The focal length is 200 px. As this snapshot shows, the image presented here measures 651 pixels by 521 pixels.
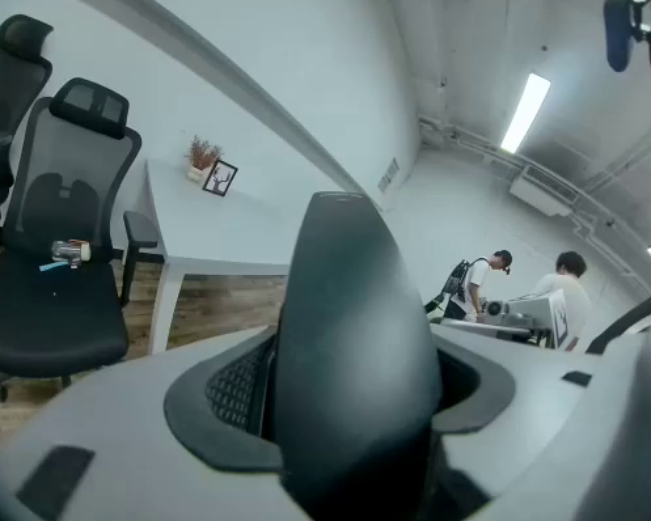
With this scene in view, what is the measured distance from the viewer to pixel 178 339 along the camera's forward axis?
98.3 cm

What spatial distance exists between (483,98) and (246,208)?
270.6 centimetres

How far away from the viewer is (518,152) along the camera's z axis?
62.17 inches

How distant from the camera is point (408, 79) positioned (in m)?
1.653

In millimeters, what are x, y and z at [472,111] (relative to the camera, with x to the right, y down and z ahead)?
(1814, -1830, 1652)

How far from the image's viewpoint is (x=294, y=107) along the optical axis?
3.785 feet

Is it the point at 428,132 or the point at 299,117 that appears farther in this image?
the point at 428,132

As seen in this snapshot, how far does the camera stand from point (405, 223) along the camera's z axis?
3210 mm

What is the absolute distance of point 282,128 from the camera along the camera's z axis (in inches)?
52.80

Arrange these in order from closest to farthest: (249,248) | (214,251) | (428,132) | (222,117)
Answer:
(214,251)
(249,248)
(222,117)
(428,132)

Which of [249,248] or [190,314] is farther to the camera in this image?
[190,314]

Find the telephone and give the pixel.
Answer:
(353, 350)

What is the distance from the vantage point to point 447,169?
111.31 inches

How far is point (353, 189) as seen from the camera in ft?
8.387

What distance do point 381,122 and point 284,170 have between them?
1.284 meters

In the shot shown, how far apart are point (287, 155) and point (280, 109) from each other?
40.5cm

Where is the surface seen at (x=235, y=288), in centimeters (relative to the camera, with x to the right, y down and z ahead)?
(-78.9, 25.5, 167.5)

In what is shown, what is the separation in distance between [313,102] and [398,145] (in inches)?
66.85
